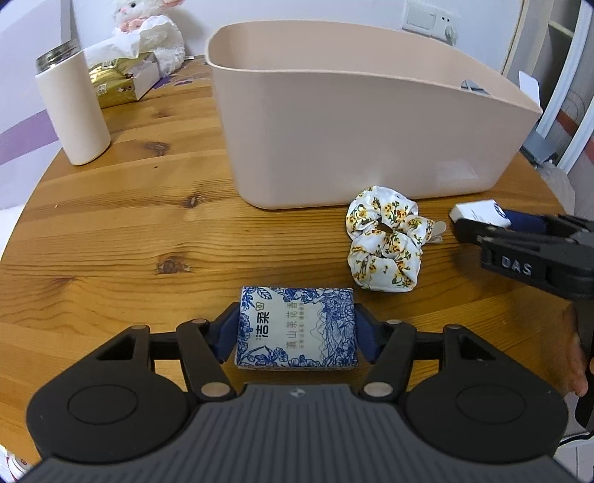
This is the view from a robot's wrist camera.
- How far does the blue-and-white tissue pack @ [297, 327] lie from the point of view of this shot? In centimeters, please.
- From the viewpoint of this photo, the blue-and-white tissue pack @ [297, 327] is 13.5 cm away.
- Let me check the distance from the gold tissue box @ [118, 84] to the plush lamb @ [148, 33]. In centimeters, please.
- Between the gold tissue box @ [118, 84] and the plush lamb @ [148, 33], the distance is 11.7 cm.
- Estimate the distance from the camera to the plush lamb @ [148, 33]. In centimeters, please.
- The plush lamb @ [148, 33] is at a depth of 33.2 cm.
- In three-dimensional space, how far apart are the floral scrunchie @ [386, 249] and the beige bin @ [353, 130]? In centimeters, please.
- A string stretched from the floral scrunchie @ [386, 249] to the beige bin @ [353, 130] would measure 7.9 cm.
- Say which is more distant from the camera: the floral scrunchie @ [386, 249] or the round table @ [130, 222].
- Seen from the camera, of the floral scrunchie @ [386, 249] and the round table @ [130, 222] the further one is the round table.
